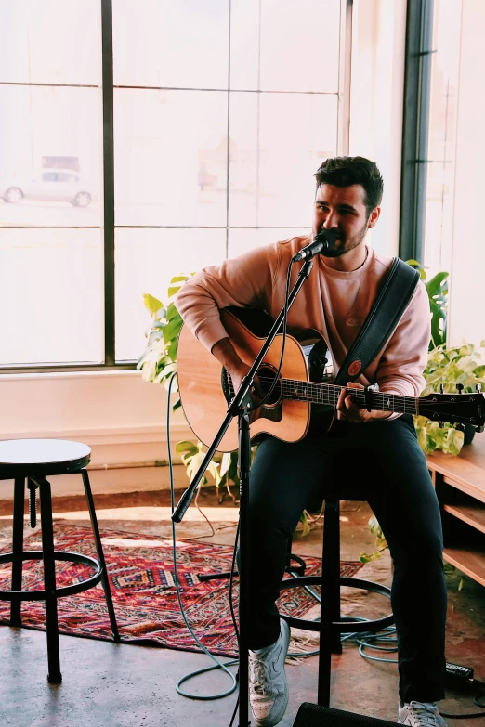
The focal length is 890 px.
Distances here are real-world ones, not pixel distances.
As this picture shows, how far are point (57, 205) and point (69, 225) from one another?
105 millimetres

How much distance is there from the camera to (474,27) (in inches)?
135

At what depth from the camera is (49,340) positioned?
430 cm

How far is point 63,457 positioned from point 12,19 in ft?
8.17

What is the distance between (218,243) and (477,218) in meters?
1.41

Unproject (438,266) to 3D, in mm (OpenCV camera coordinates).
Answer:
(876, -437, 4000)

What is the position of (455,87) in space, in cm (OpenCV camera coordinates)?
(90, -117, 379)

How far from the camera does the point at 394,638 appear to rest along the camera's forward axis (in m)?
2.73

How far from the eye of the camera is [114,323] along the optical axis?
4.29 meters

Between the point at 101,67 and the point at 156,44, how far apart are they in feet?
0.96

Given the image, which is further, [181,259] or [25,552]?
[181,259]

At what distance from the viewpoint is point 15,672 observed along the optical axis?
97.3 inches

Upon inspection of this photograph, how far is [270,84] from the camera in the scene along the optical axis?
4363 millimetres

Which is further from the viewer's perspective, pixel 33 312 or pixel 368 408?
pixel 33 312

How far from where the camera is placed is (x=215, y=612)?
2891 millimetres

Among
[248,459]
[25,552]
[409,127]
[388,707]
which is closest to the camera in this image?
[248,459]

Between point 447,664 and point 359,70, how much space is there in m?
2.87

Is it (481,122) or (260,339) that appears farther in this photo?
(481,122)

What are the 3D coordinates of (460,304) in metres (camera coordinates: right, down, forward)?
(0.87, -0.24, 3.56)

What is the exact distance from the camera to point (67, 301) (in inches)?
170

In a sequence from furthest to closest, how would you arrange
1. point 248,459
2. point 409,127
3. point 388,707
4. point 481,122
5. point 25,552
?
point 409,127, point 481,122, point 25,552, point 388,707, point 248,459

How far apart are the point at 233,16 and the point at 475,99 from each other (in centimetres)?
140

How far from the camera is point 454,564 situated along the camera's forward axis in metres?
2.81
